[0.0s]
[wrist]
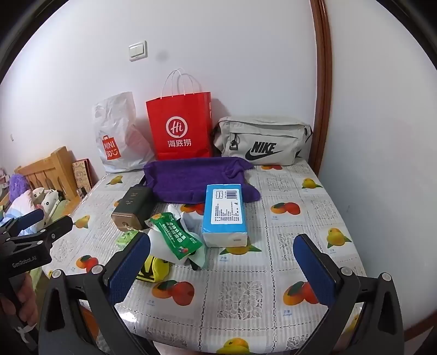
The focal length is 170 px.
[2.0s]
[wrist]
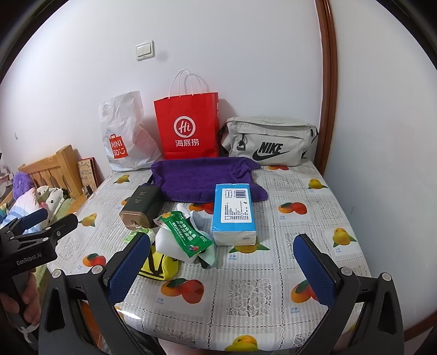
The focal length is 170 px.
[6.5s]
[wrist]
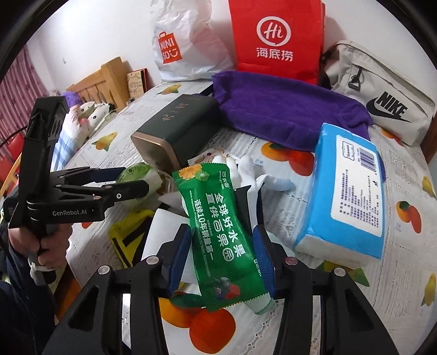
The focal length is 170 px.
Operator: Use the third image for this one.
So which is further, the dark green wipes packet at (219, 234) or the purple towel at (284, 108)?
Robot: purple towel
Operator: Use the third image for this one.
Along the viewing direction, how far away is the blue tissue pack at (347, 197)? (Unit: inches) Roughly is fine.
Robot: 5
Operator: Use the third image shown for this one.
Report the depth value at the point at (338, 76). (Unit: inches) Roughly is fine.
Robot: 11
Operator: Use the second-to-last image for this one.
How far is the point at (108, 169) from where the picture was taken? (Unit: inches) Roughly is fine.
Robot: 33
